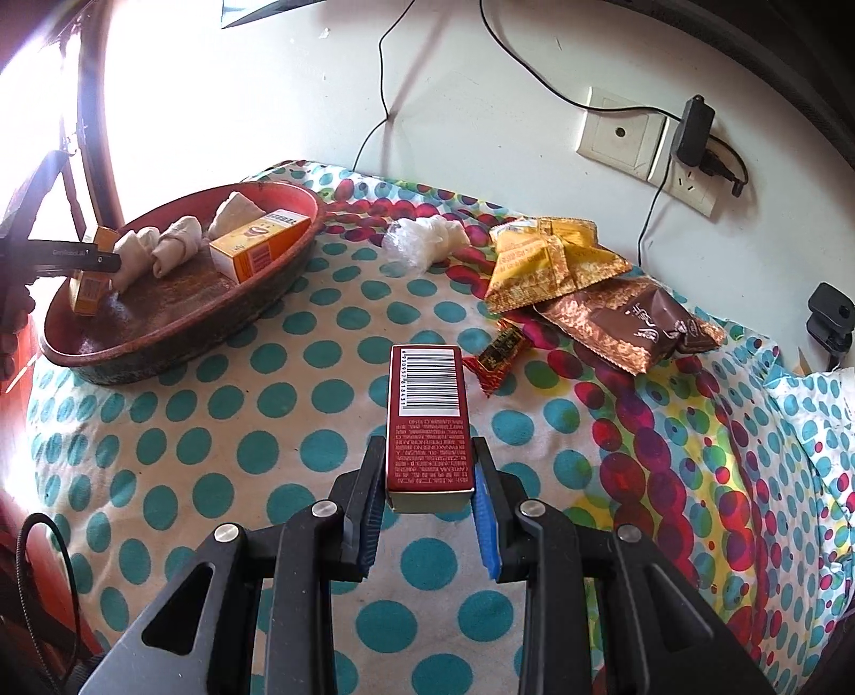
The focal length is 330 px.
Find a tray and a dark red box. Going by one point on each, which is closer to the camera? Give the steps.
Tray: at (185, 298), depth: about 22.7 cm
Dark red box: at (428, 445), depth: about 10.4 cm
Depths: 10.4 < 22.7
Closer: dark red box
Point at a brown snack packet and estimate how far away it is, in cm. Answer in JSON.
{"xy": [630, 322], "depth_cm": 19.3}
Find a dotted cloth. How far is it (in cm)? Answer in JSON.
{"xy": [245, 435], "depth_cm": 15.6}
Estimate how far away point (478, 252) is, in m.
0.31
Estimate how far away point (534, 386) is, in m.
0.20
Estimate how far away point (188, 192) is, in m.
0.64
